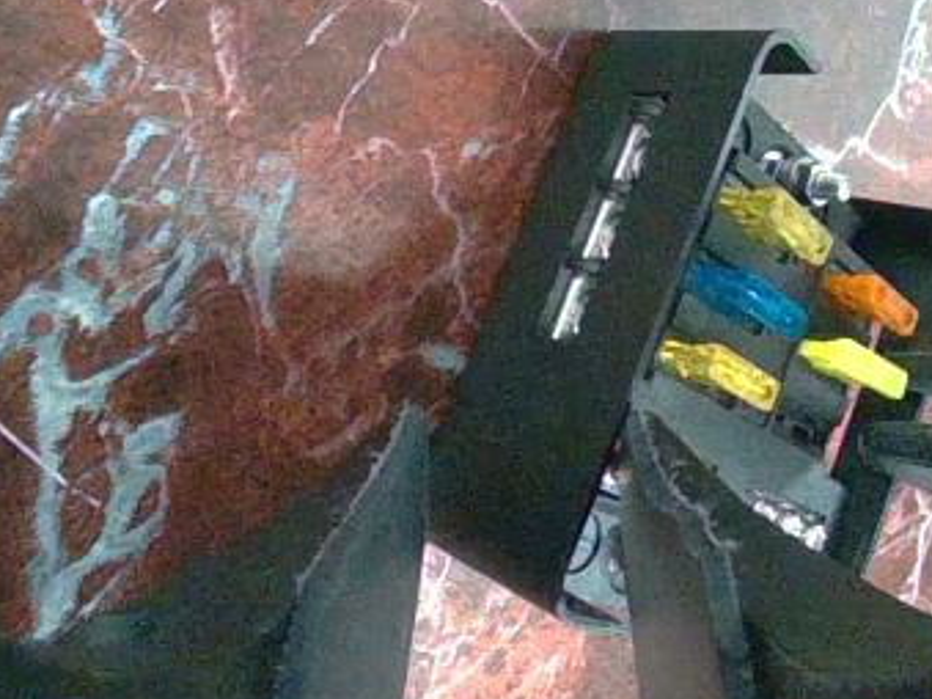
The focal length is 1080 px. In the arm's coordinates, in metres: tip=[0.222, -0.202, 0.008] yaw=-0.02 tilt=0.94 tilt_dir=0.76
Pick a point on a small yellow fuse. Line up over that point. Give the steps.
Small yellow fuse: at (762, 210)
Where the gripper would land: (480, 424)
Gap right in the image ≈ 0.042 m
Gap up in the image ≈ 0.027 m
Image right, in the arm's axes = (cos(yaw), sin(yaw)) = (cos(-0.02), sin(-0.02)) = (1.000, -0.020)
Image up, in the arm's axes = (-sin(yaw), cos(yaw)) = (0.020, 1.000)
Move = gap right · image right + gap up · image up = 0.042 · (1.000, -0.020) + 0.027 · (0.020, 1.000) = (0.043, 0.026) m
Target = tip + move = (0.222, -0.202) + (0.043, 0.026) = (0.265, -0.176) m
Length of the move = √(0.043² + 0.026²) = 0.050 m
Lined up already (within 0.02 m)? 0.050 ≥ 0.02, so no
